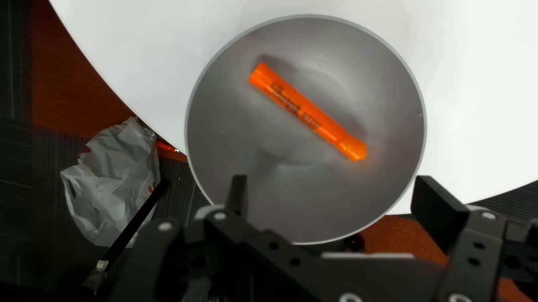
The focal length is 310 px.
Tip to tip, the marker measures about 12.4 cm.
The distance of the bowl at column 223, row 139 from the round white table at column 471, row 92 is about 22.2 cm.
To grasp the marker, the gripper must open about 1.9 cm.
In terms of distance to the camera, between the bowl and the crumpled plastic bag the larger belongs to the crumpled plastic bag.
